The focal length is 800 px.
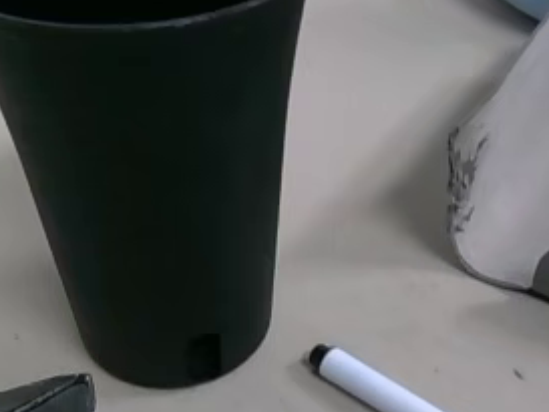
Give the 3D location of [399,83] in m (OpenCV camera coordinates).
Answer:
(0.054, -0.052, 0.350)

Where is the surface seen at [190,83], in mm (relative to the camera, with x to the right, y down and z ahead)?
(-16, -23, 155)

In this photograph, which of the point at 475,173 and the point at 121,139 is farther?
the point at 475,173

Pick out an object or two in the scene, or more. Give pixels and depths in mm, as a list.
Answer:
- black tapered cup (131, 119): 157 mm

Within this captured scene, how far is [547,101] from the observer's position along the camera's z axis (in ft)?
0.99

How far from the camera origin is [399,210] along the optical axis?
279 millimetres

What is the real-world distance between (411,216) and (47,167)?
0.14 metres

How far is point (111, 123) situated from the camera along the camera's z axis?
0.517 feet

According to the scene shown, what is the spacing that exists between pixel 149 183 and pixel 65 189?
0.02 meters

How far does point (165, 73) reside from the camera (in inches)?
5.95

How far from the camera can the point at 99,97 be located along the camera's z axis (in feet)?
0.50

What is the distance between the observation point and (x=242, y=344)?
0.22 metres

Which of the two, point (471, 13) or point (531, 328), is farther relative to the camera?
point (471, 13)

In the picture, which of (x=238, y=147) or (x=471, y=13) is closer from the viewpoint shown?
(x=238, y=147)

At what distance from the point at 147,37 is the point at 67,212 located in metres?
0.05

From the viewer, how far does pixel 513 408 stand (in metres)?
0.21

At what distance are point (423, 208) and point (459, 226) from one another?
0.03 meters

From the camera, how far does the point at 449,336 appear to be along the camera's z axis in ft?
0.76
